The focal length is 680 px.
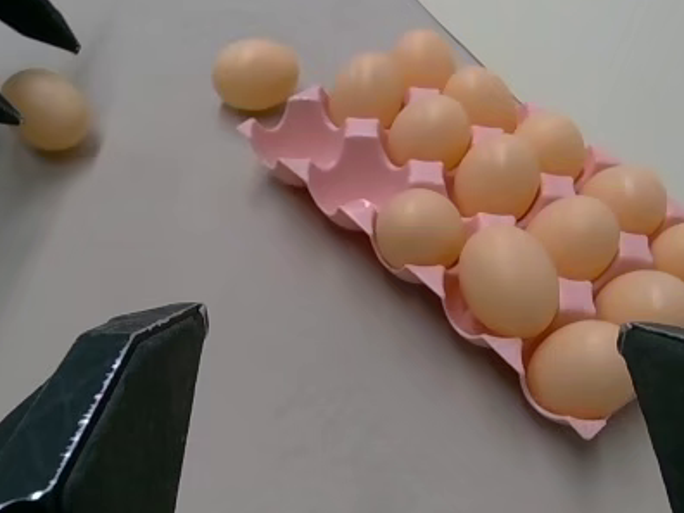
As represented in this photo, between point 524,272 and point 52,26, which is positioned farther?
point 52,26

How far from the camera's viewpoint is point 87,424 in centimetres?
6.3

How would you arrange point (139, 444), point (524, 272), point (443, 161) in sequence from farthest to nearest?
point (443, 161) > point (524, 272) > point (139, 444)

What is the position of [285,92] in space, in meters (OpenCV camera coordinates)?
(-0.032, -0.093, 0.393)

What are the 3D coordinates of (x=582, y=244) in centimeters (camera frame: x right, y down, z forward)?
(10.3, -0.5, 28.9)

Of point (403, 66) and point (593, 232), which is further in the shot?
point (403, 66)

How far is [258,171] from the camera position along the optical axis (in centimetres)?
37.0

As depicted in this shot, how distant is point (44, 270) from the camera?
1.027 feet

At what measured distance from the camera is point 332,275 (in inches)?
12.85

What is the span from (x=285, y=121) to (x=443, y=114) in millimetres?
86

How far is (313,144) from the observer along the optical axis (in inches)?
14.43

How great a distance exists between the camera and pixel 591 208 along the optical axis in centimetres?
29.5

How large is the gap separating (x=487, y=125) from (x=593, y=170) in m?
0.06

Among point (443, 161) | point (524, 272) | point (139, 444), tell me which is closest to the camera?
point (139, 444)

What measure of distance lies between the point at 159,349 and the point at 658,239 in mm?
276

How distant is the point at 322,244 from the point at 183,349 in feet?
0.81

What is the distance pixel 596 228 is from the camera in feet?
0.95

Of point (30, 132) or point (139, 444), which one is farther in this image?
point (30, 132)

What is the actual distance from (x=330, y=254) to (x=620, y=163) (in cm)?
15.1

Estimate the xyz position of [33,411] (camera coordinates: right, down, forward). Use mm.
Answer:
(-29, 15, 65)

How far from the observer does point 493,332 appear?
277 millimetres

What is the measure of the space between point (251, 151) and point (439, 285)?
14.9 centimetres

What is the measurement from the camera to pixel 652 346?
0.305 feet
